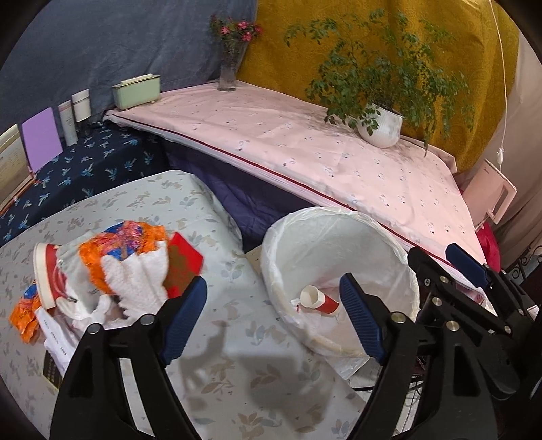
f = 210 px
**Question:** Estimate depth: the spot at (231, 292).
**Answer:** It's roughly 0.234m from the lens.

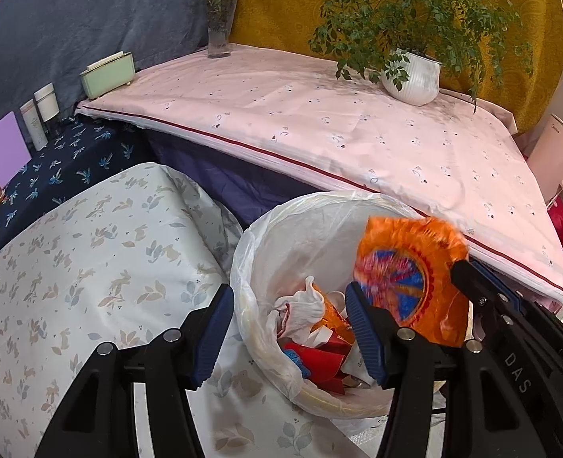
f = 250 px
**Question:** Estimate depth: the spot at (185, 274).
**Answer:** It's roughly 0.229m from the lens.

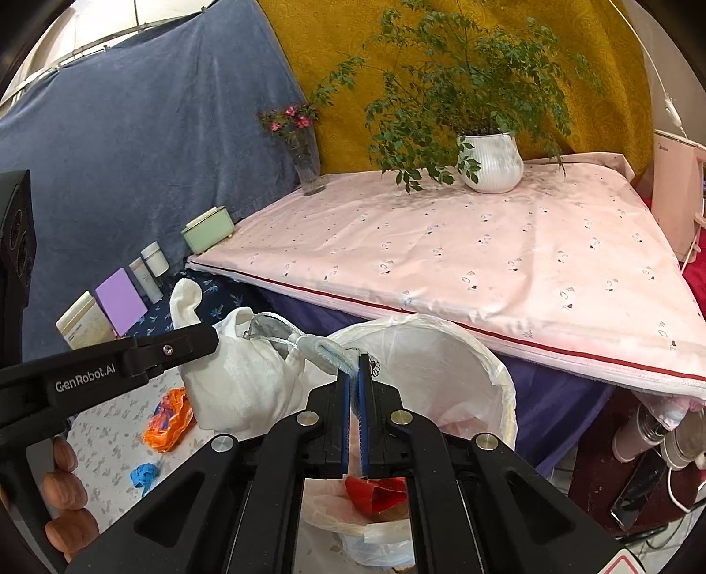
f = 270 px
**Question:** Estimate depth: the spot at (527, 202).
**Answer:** It's roughly 0.443m from the lens.

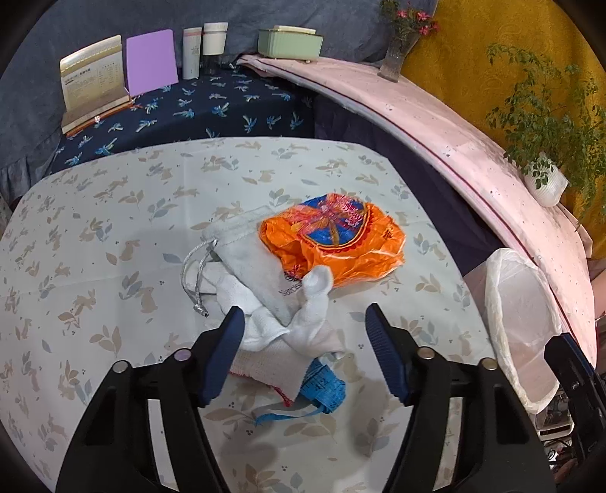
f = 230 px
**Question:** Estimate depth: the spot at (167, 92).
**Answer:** It's roughly 0.461m from the lens.

